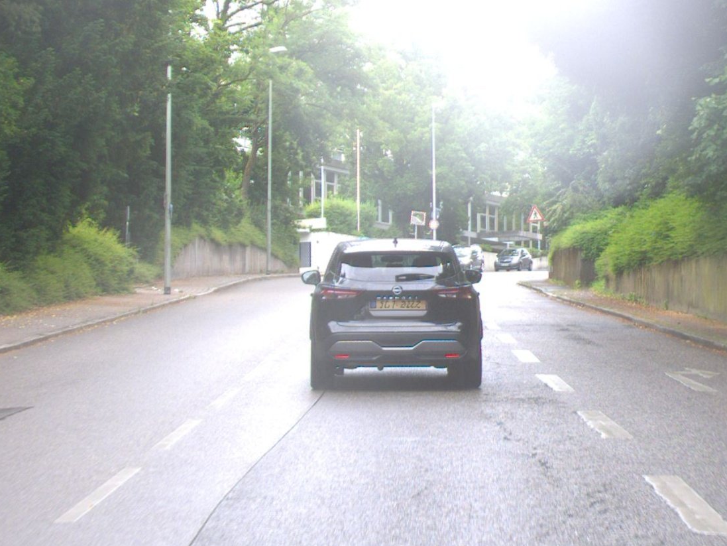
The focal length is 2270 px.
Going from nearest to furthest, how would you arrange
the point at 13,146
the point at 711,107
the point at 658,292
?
1. the point at 711,107
2. the point at 13,146
3. the point at 658,292

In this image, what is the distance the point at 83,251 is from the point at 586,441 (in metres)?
44.9

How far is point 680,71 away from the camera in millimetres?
40947

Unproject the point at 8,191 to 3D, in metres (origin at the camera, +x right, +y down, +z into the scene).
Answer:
(-7.48, -1.71, 48.16)

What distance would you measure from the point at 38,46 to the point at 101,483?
35.5 metres

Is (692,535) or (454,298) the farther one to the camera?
(454,298)

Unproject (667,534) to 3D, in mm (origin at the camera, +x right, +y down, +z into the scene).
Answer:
(1657, 1415, 12366)

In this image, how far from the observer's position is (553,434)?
61.9 feet

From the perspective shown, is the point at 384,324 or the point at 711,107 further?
the point at 711,107

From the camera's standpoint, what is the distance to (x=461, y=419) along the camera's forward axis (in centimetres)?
2056

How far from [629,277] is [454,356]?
4294 cm

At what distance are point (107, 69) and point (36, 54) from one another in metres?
1.58

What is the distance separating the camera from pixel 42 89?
44267 millimetres

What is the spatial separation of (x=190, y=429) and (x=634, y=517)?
7.79 meters

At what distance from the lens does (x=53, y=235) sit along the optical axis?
51087mm

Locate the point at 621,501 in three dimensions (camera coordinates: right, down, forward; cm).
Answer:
(158, 139, 1389)

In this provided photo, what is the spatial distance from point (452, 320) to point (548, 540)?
440 inches

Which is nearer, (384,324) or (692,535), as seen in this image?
(692,535)

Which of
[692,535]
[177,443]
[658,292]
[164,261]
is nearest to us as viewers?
[692,535]

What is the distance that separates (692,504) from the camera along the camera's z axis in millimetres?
13670

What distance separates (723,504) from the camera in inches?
537

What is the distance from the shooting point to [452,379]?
23040 mm

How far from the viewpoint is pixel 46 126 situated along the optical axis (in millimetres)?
47257
